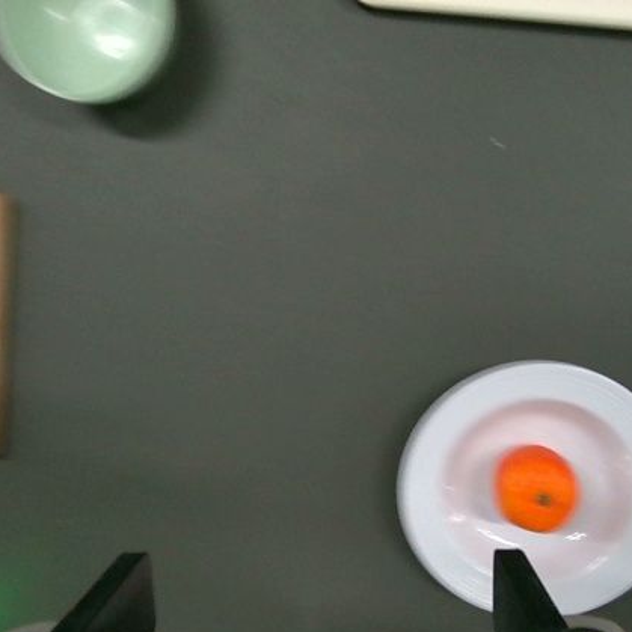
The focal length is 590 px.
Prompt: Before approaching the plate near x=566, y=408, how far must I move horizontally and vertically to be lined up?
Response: 17.7 cm right / 0.2 cm up

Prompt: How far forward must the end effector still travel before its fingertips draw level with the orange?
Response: approximately 30.2 cm

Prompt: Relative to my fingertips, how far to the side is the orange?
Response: 15.0 cm right

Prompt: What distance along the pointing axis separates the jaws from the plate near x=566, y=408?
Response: approximately 31.5 cm

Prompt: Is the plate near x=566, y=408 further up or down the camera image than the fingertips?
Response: up

